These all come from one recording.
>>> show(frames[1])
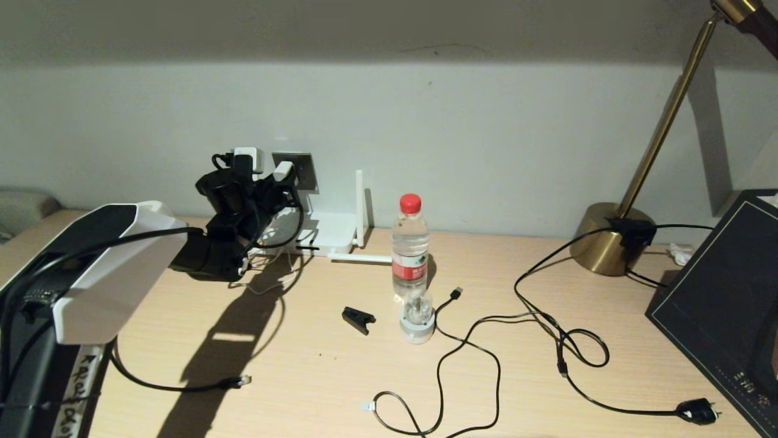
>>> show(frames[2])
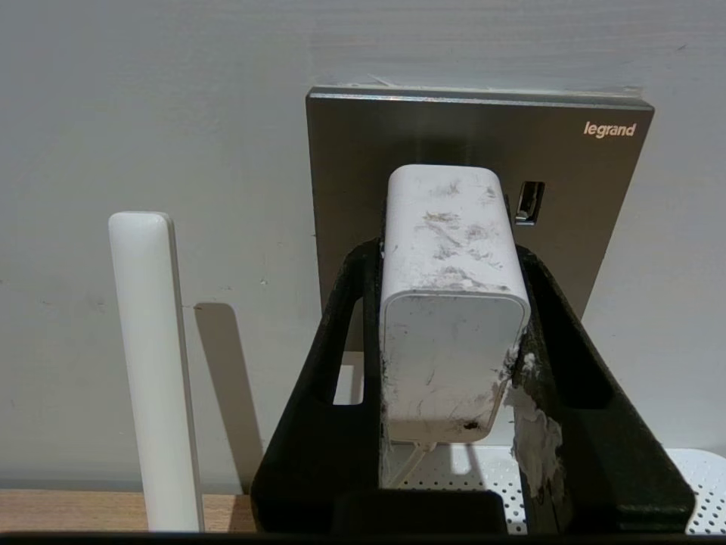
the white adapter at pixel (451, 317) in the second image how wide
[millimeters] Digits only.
30
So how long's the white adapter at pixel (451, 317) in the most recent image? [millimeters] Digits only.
69
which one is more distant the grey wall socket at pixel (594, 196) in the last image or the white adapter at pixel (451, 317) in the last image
grey wall socket
